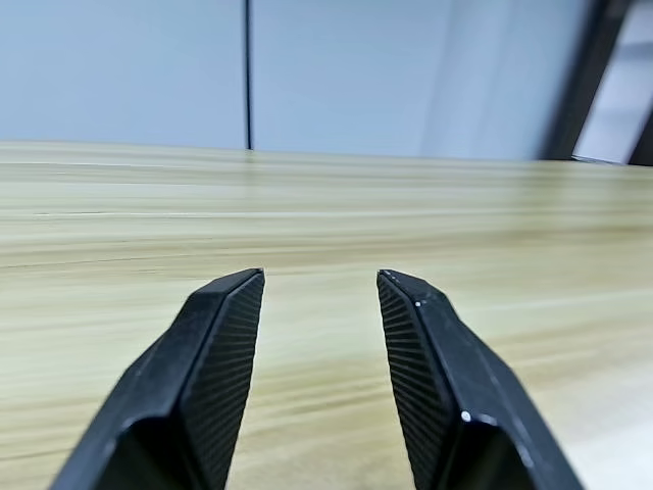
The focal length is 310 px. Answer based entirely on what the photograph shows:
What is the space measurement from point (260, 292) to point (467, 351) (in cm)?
6.1

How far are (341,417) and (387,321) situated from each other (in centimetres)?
5.7

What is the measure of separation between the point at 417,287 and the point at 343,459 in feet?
0.238

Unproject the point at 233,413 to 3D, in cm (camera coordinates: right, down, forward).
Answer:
(-2.2, 3.5, 7.1)

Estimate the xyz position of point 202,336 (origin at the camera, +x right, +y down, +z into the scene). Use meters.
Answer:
(-0.025, 0.015, 0.061)

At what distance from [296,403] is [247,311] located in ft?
0.211

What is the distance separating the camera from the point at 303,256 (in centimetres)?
24.3

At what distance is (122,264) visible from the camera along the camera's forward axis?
0.706 ft

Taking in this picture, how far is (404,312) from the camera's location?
0.240 ft

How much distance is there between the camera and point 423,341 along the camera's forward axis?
0.062m

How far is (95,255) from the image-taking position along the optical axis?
223mm

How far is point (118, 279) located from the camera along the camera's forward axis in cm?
20.1

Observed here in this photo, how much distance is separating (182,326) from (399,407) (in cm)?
5.6

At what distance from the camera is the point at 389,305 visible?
88 mm

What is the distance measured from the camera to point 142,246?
240 millimetres

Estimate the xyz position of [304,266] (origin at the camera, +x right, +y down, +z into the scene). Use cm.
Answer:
(-1.9, 0.3, 22.9)

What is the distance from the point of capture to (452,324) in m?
0.065
